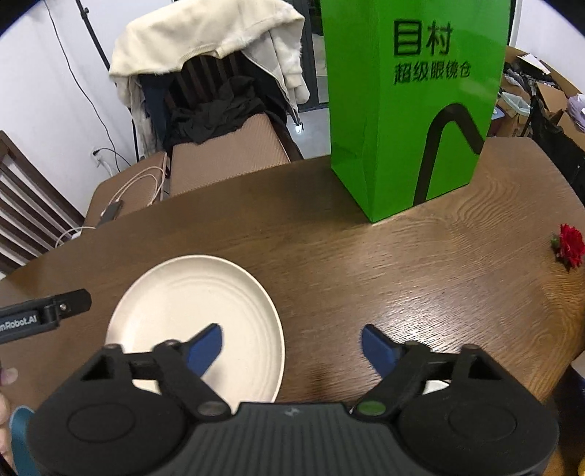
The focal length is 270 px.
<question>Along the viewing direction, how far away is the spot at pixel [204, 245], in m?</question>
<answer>~0.311 m.</answer>
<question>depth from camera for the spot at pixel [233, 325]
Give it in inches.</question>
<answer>~9.8 in.</answer>
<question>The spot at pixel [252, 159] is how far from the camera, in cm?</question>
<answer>~76.3 cm.</answer>
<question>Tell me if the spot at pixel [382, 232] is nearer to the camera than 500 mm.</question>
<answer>Yes.</answer>
